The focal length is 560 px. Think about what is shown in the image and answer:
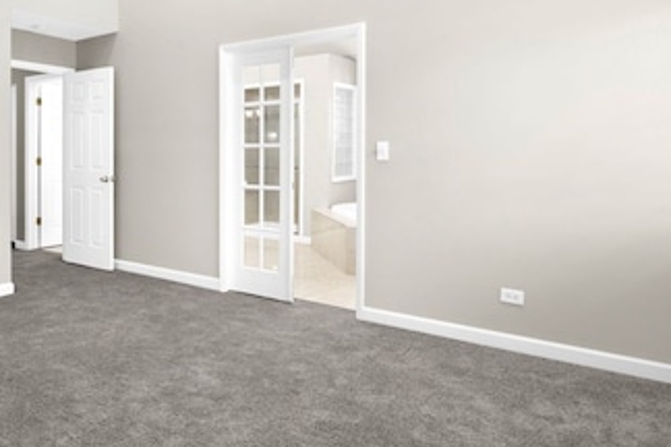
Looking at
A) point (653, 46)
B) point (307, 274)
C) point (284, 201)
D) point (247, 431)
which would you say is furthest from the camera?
point (307, 274)

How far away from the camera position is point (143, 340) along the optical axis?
3.69 m

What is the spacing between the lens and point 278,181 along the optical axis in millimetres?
4647

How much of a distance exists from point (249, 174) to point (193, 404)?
237 cm

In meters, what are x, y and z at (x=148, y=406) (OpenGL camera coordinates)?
(-0.94, -0.88, -2.79)

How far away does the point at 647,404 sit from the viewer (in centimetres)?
315

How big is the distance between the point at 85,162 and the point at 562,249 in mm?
4453

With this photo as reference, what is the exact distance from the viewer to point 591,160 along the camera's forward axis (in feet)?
11.3

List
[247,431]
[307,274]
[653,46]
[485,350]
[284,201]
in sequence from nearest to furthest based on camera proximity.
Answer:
[247,431]
[653,46]
[485,350]
[284,201]
[307,274]

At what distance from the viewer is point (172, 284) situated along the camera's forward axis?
5.09 meters

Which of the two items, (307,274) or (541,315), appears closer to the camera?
(541,315)

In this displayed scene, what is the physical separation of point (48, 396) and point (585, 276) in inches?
120

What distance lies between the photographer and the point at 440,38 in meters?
3.75

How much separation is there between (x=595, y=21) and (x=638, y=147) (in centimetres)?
76

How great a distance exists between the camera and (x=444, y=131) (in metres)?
3.83

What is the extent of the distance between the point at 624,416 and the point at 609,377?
0.49m

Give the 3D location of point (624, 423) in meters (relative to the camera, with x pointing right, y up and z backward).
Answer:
(1.30, -0.89, -2.94)

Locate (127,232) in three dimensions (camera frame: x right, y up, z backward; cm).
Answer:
(-210, -8, -542)

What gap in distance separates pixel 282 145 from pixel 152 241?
5.62 feet

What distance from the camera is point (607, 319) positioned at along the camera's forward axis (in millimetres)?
3516

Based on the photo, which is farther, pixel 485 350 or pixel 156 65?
pixel 156 65

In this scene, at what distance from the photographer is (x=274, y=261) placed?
15.7 ft

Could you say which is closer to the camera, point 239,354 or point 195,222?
point 239,354
